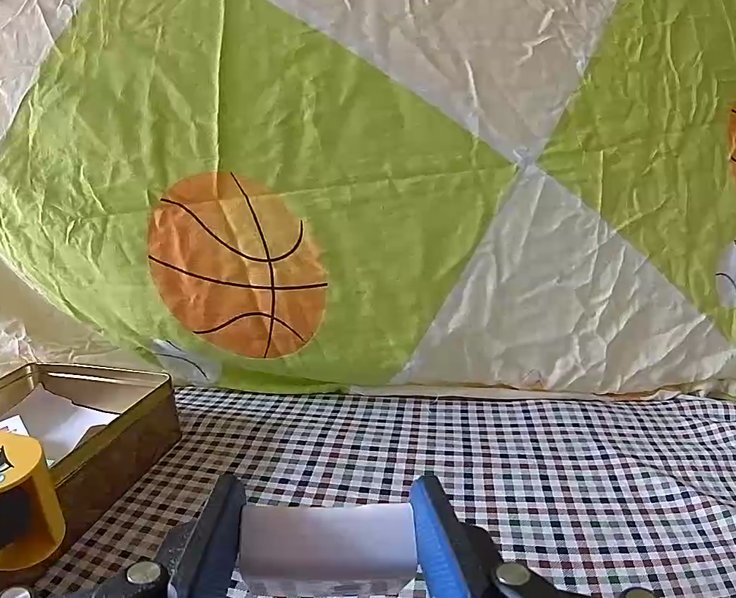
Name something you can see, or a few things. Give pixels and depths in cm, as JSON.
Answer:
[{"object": "basketball-print sheet", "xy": [319, 123], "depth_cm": 33.6}, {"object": "white plug adapter", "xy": [326, 544], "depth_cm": 9.9}]

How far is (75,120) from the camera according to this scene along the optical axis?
32.4cm

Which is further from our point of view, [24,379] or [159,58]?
[24,379]

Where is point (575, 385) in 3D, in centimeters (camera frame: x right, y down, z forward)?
(19.6, 7.4, 38.3)

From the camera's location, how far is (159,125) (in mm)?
332

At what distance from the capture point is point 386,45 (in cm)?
32.4

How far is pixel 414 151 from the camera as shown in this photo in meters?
0.341

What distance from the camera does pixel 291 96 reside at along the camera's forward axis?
1.087 ft

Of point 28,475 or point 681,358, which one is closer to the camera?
point 28,475

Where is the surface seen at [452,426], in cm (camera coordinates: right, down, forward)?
(7.2, 10.4, 35.7)

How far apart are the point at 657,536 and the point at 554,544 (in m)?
0.075

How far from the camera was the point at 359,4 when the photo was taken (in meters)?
0.315

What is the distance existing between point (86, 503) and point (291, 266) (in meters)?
0.234

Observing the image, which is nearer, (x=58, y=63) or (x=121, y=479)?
(x=121, y=479)

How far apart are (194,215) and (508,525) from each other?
0.328m

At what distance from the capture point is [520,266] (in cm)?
35.8

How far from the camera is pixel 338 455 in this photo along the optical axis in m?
0.314

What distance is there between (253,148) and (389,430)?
0.253m
